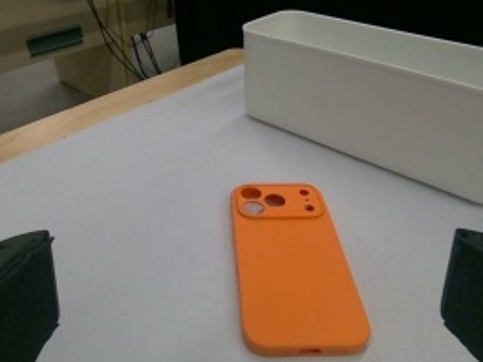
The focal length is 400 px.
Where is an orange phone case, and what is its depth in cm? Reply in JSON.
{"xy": [304, 319], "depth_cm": 23.4}
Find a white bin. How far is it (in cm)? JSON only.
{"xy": [440, 108], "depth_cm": 30.4}
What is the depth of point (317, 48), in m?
0.34
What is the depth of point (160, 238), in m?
0.30
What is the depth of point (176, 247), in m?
0.29
